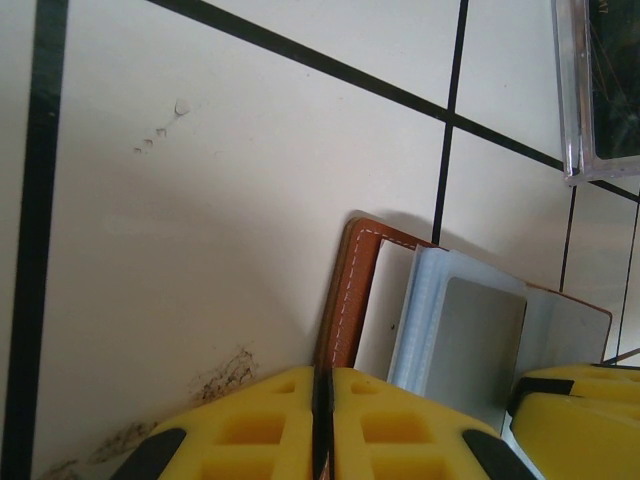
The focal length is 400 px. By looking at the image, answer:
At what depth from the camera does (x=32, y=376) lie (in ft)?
0.202

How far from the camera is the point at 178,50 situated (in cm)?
7.0

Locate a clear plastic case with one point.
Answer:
(601,90)

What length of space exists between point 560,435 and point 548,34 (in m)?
0.142

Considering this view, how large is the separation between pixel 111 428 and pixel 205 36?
0.073m

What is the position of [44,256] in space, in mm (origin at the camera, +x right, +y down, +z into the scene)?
(-43, 2, 61)

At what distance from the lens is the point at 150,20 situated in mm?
67

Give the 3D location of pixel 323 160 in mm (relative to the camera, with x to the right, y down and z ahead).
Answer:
(1, -19, 92)

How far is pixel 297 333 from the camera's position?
0.092 meters

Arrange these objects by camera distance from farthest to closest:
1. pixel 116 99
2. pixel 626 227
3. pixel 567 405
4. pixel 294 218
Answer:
pixel 626 227, pixel 567 405, pixel 294 218, pixel 116 99

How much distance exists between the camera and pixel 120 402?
0.070 m

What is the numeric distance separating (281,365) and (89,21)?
0.245 feet

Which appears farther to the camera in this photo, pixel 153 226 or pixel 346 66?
pixel 346 66

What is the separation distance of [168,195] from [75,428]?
0.043 m

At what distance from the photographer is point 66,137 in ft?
0.201

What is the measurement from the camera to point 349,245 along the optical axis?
0.313ft

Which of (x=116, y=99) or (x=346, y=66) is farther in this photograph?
(x=346, y=66)

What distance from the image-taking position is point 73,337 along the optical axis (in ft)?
0.212
